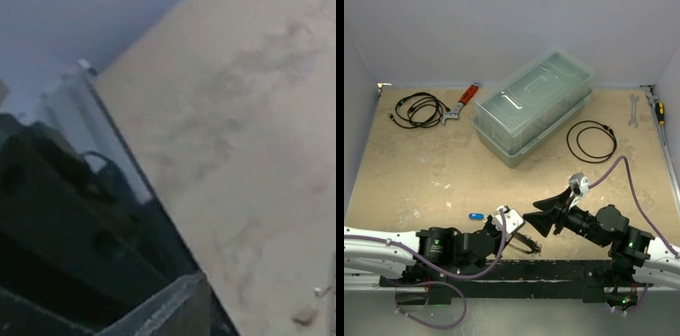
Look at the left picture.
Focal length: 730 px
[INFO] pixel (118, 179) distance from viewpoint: 612mm
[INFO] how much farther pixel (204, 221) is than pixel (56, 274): 325mm
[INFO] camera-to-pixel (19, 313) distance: 183mm
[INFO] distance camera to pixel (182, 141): 593mm
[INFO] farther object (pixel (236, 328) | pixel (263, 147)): pixel (263, 147)
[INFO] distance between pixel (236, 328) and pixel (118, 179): 205mm
